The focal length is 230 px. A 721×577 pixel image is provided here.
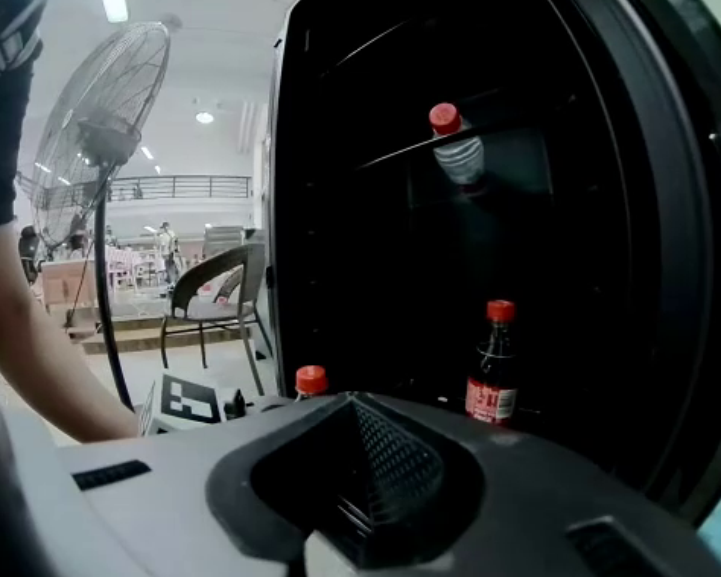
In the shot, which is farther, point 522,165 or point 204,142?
point 204,142

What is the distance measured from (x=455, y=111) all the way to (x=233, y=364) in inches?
59.85

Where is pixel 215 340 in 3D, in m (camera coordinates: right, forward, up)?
(-1.150, 1.616, -0.412)

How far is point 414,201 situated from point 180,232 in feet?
20.28

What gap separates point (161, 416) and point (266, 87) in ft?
11.31

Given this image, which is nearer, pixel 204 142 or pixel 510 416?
pixel 510 416

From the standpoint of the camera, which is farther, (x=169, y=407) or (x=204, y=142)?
(x=204, y=142)

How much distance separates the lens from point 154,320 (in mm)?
1556

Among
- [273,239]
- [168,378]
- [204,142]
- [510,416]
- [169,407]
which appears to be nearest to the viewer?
[169,407]

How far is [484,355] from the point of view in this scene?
0.22m

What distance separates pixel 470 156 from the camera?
26.4 cm

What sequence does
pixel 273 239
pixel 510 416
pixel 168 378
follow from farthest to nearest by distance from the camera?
1. pixel 273 239
2. pixel 510 416
3. pixel 168 378

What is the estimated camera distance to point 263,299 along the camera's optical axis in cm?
118.5

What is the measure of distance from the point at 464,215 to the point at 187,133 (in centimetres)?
612.5

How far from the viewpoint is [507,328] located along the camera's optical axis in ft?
0.71

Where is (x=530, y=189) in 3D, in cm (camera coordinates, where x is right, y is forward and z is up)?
(28.9, 32.4, 16.8)

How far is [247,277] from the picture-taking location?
2.984ft

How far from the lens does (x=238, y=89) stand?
2.00m

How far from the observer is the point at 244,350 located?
1.49 m

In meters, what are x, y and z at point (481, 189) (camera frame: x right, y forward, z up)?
(0.224, 0.380, 0.182)

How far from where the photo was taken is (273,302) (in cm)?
30.1

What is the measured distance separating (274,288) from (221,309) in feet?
2.83

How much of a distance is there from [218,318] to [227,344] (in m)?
0.93
